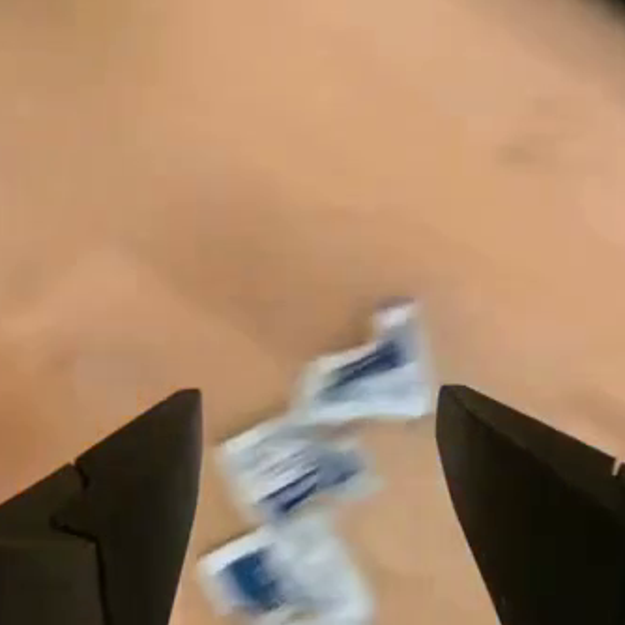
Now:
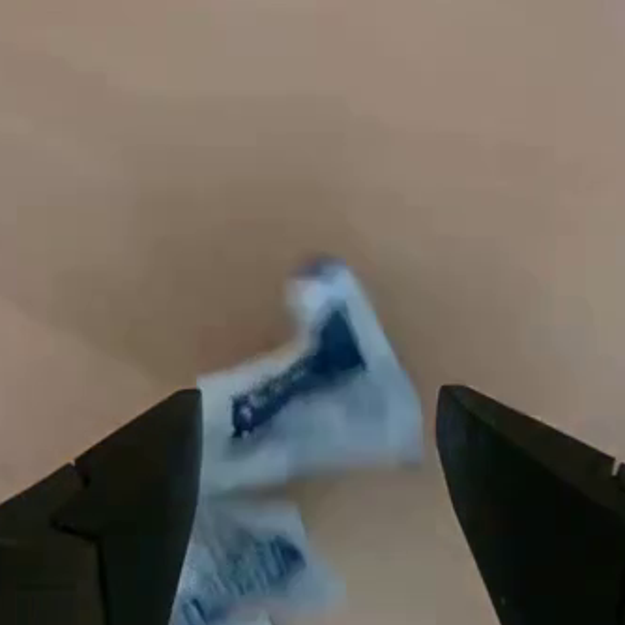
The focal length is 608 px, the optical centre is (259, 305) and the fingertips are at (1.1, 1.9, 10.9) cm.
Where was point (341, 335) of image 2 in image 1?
[397, 346]
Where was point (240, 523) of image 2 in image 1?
[318, 445]
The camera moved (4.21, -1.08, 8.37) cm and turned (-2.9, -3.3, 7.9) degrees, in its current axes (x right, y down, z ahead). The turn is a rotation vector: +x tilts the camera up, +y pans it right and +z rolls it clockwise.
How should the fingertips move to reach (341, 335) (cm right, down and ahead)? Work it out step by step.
Same point in image 1: (397, 346)
Lens distortion: small
Corrected for the turn = (397, 346) rotated by (2.9, 3.3, -7.9) degrees = (436, 294)
Shift in x = 436 - 341 = 95 px
Pixels from centre = 436 - 259 = 177 px
Depth = (focal length * move right - pixels from centre * move ahead) / shift = (608 * 4.21 - 177 * 8.37) / 95 = (2559.68 - 1481.49) / 95 = 1078.19 / 95 = 11.3 cm
Right of the camera = (x - centre x) * depth / focal length = (341 - 259) * 11.3 / 608 = 1.5 cm
Down from the camera = (y - centre y) * depth / focal length = (335 - 305) * 11.3 / 608 = 0.6 cm
Offset = (right, down, depth) - fingertips = (1.5, 0.6, 11.3) - (1.1, 1.9, 10.9) = (0.4, -1.3, 0.4) cm
If I closed now, would that point be between the fingertips? maybe
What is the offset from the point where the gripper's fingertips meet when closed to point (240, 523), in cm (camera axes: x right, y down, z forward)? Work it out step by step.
Same point in image 1: (318, 445)
Lens distortion: small
Corrected for the turn = (318, 445) rotated by (2.9, 3.3, -7.9) degrees = (369, 402)
Shift in x = 369 - 240 = 129 px
Pixels from centre = 369 - 259 = 110 px
Depth = (focal length * move right - pixels from centre * move ahead) / shift = (608 * 4.21 - 110 * 8.37) / 129 = (2559.68 - 920.7) / 129 = 1638.98 / 129 = 12.7 cm
Right of the camera = (x - centre x) * depth / focal length = (240 - 259) * 12.7 / 608 = -0.4 cm
Down from the camera = (y - centre y) * depth / focal length = (523 - 305) * 12.7 / 608 = 4.6 cm
Offset = (right, down, depth) - fingertips = (-0.4, 4.6, 12.7) - (1.1, 1.9, 10.9) = (-1.5, 2.7, 1.8) cm
If I closed now, would that point be between the fingertips? no
